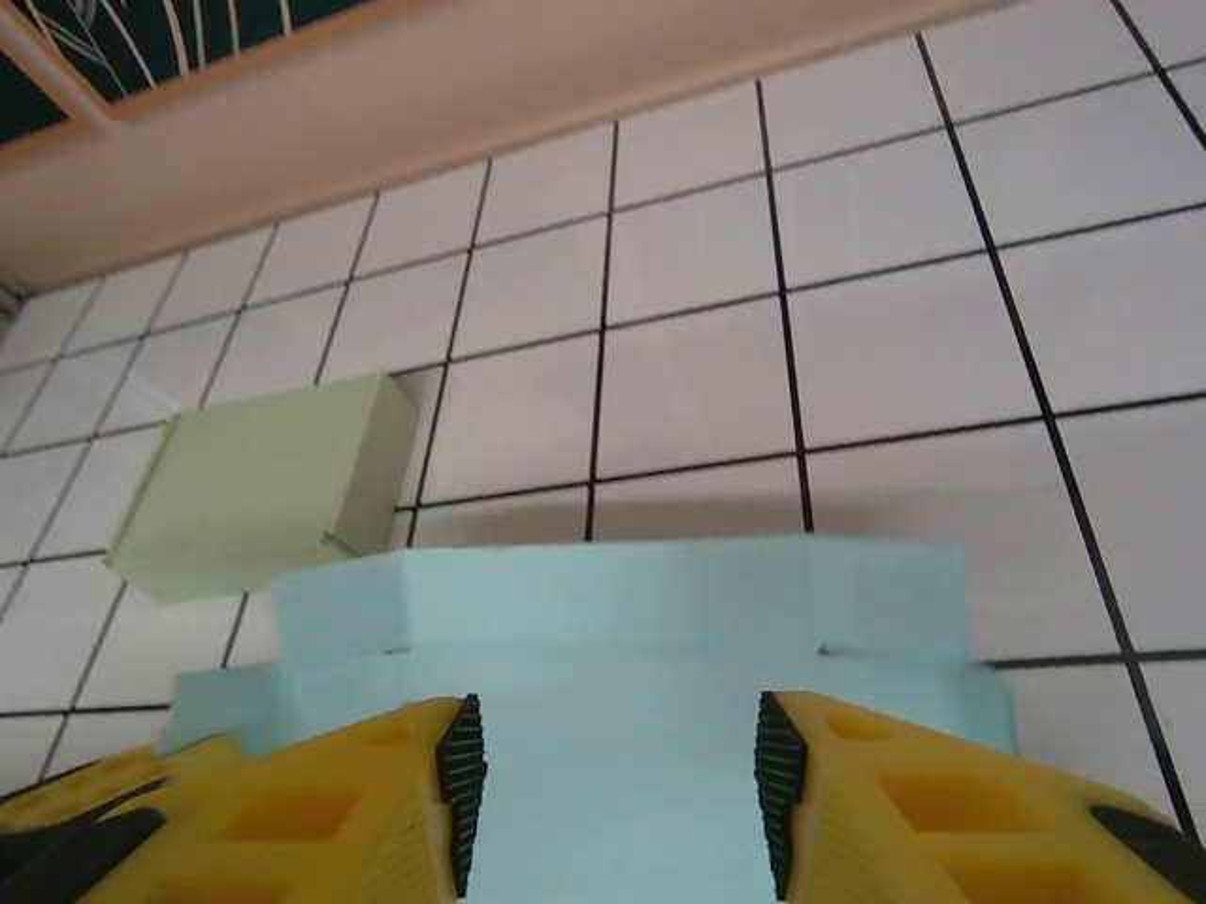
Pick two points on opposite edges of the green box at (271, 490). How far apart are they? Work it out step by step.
Real size ≈ 16.0 cm
Opposite edges: (121, 520), (404, 465)
Apparent size = sqrt((404 - 121)^2 + (520 - 465)^2) = 288 px
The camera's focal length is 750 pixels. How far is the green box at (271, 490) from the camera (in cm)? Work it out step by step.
Depth = focal length * real size / apparent size = 750 * 16.0 / 288 = 41.7 cm
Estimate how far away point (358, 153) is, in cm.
59.9
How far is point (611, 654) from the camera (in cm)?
28.2
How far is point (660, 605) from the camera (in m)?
0.27
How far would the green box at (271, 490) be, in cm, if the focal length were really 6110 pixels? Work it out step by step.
Depth = focal length * real size / apparent size = 6110 * 16.0 / 288 = 339.4 cm
